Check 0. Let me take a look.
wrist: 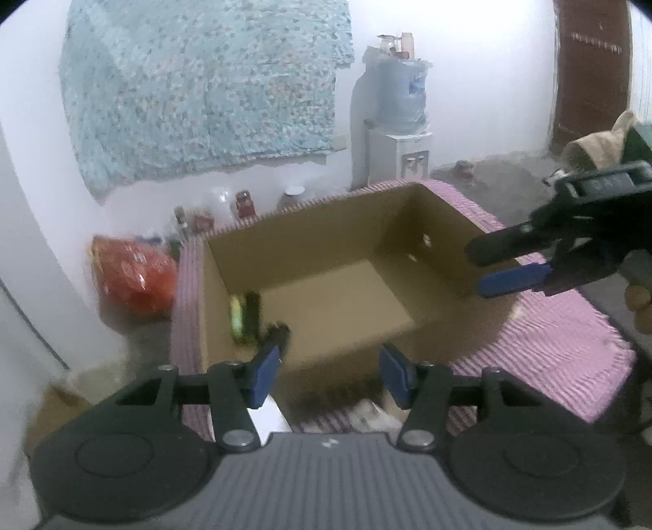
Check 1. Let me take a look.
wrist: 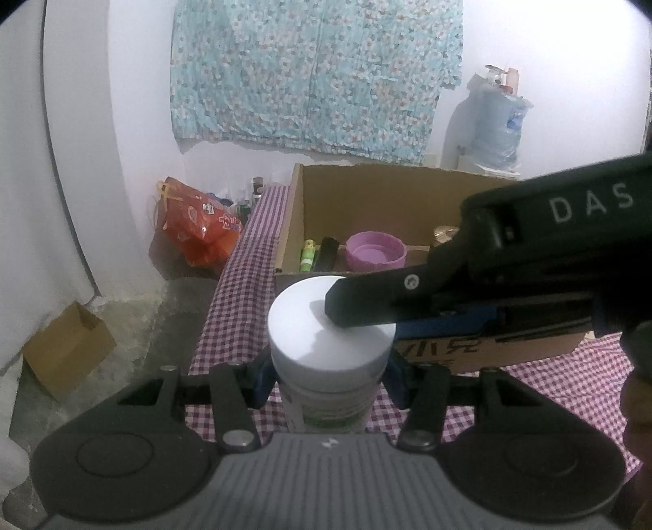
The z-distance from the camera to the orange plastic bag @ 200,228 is 95 centimetres.
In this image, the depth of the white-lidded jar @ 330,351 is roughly 11 centimetres.
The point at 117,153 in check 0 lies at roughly 109 centimetres from the camera.
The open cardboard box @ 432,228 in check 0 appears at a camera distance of 40 centimetres.
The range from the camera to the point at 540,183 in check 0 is 171 centimetres.
